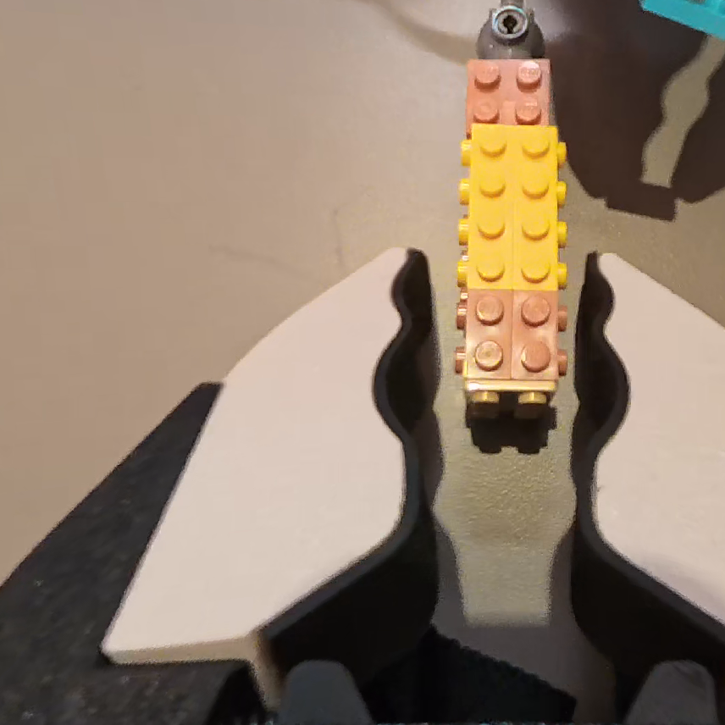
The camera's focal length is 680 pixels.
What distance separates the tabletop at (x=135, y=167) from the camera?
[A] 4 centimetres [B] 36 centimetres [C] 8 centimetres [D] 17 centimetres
D
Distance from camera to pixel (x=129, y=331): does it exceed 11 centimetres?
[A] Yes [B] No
A
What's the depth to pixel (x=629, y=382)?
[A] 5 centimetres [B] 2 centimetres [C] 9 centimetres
C
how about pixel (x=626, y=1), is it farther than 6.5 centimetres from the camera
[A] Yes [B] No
A
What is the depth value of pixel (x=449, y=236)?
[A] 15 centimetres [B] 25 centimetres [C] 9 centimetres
A
